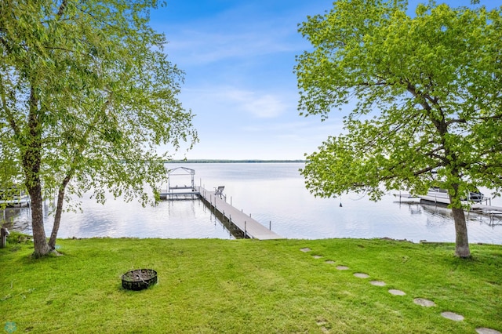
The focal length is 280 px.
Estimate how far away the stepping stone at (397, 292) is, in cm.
618.0
